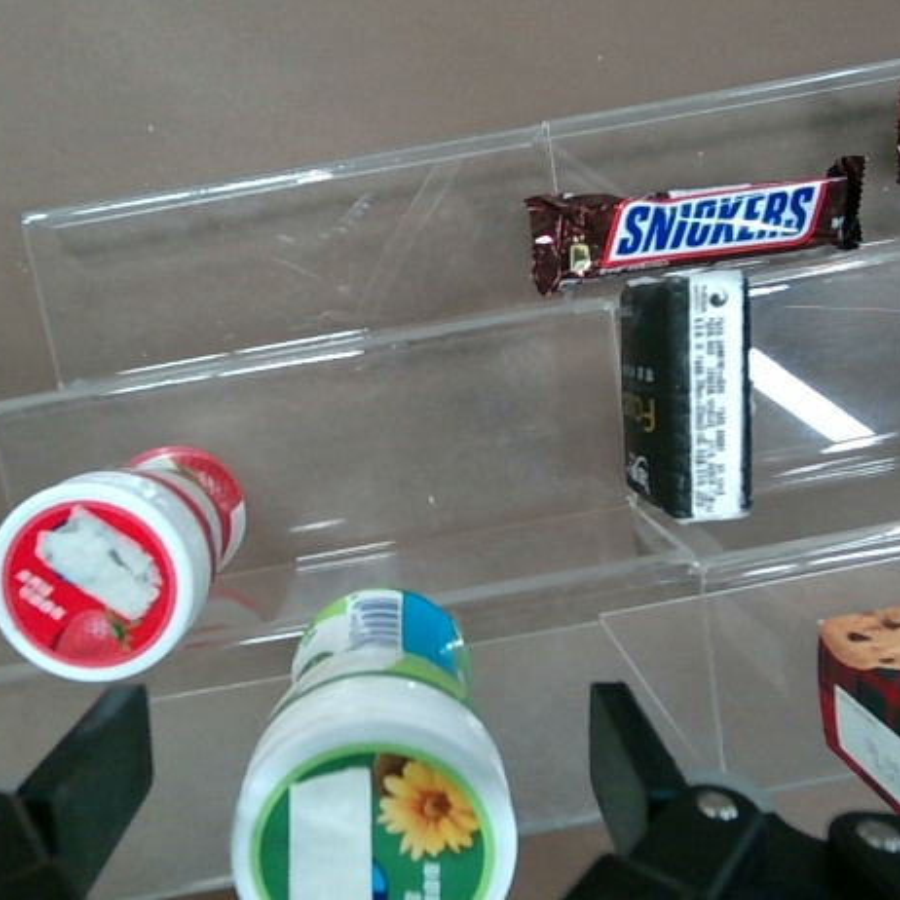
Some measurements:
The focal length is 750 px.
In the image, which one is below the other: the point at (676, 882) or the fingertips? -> the point at (676, 882)
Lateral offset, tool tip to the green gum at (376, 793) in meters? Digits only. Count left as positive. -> -0.002
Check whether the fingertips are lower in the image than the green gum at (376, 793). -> no
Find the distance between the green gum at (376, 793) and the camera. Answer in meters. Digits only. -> 0.137
